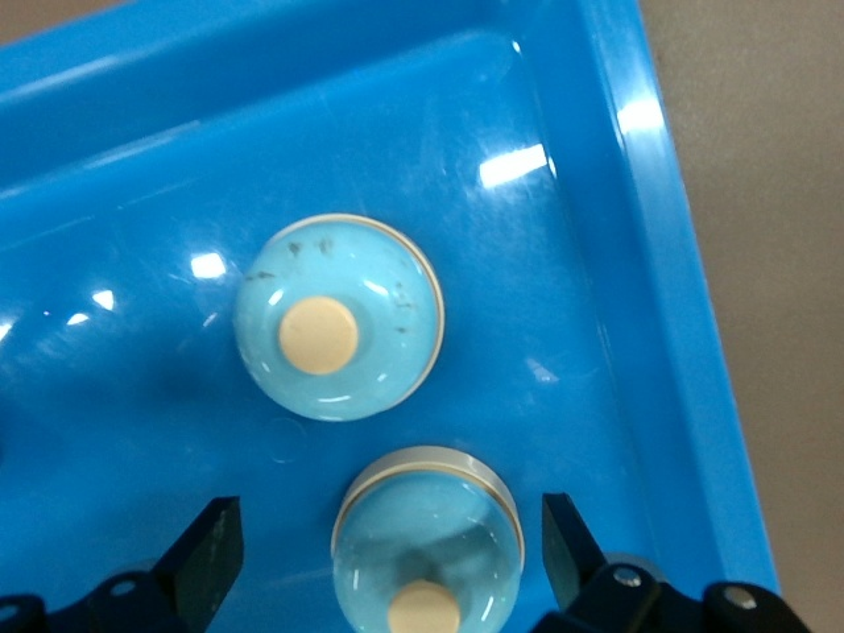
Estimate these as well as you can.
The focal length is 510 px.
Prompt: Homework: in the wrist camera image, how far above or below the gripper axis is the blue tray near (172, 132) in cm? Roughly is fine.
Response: 12 centimeters up

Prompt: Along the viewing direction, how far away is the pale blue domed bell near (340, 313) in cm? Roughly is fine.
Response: 13 centimeters

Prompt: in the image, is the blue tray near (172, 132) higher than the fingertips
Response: yes

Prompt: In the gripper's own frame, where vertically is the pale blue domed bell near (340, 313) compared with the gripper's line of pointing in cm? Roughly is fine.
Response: 6 centimeters up

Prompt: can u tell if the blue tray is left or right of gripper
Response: left

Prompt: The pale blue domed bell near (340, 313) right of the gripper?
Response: no

